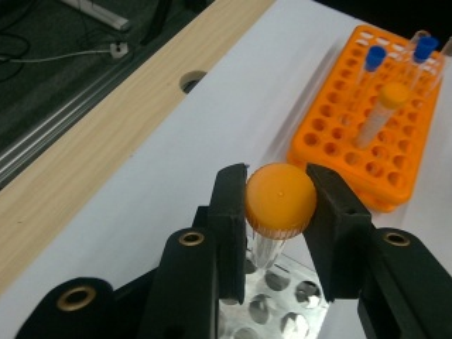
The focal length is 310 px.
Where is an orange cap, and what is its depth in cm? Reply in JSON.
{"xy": [281, 191], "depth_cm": 8.6}
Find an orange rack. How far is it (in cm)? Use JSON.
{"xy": [377, 168], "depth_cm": 30.1}
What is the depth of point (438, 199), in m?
0.342
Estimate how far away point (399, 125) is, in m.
0.328
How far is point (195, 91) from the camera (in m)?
0.391
